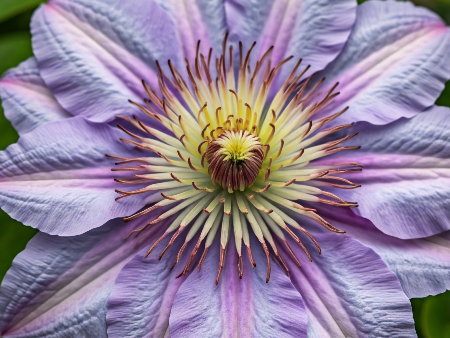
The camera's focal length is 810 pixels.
need width of the ring of anthers
Use a full sentence. Answer: Edge to edge, the ring of anthers spans 68 millimeters.
Judging by the image, how wide do you think the stigma is? Use a full sentence. Answer: Width-wise, the stigma comes in at 16 millimeters.
From where this photo was taken, how far away is the ring of anthers? Use a full sentence. Answer: Looking through the camera, the ring of anthers is about 213 millimeters away.
Tell me the distance from the camera to the stigma. Use a full sentence. Answer: The estimated depth of the stigma from the camera is 212 millimeters.
